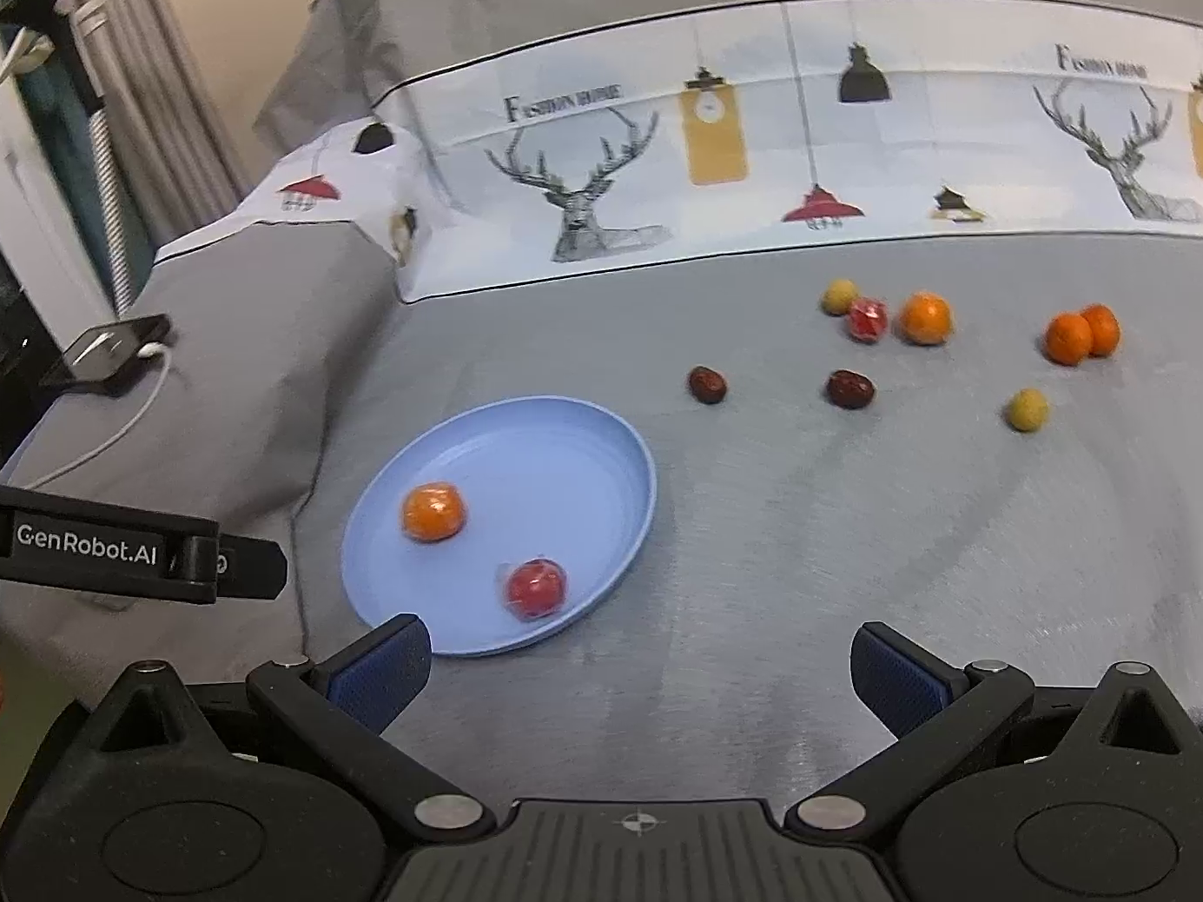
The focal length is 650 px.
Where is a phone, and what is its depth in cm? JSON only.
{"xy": [99, 361], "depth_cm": 35.4}
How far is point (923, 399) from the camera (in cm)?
39.4
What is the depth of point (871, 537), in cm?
33.0
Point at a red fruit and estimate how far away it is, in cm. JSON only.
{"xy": [533, 593], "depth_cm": 32.7}
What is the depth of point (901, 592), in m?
0.302
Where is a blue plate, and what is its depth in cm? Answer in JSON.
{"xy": [558, 479], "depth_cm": 40.5}
